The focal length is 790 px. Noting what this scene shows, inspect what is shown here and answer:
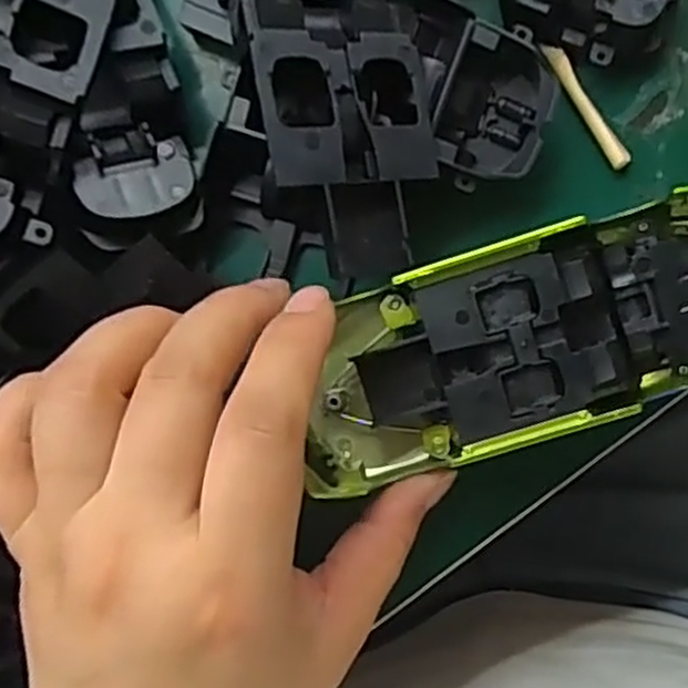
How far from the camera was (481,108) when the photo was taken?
22.9 centimetres

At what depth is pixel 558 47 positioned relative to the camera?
230mm

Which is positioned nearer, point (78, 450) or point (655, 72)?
point (78, 450)

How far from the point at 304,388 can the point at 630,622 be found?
255 mm

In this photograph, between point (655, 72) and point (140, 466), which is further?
point (655, 72)

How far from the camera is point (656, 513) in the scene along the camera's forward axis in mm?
399

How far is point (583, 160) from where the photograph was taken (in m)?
0.236

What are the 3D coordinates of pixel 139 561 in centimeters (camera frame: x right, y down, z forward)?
(-4.3, 4.7, 17.6)

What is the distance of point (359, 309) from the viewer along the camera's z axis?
0.759ft

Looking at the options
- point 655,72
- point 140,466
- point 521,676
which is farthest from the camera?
point 521,676

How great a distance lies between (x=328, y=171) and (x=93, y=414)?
8.1 cm

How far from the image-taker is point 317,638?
200 millimetres

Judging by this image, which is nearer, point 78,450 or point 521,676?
point 78,450

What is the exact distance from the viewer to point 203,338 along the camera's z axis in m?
0.195

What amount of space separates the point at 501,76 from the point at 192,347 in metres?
0.116

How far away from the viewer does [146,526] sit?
0.179 meters

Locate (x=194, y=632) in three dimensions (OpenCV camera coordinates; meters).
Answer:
(-0.031, 0.061, 0.169)

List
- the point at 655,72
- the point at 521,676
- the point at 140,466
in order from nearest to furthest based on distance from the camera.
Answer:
the point at 140,466
the point at 655,72
the point at 521,676

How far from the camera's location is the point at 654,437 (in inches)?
15.88

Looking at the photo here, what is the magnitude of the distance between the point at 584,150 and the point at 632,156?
14mm

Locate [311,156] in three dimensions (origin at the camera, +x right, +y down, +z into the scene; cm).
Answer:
(-0.6, -4.5, 20.7)

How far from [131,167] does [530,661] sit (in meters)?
0.244

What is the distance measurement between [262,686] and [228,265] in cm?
12.3
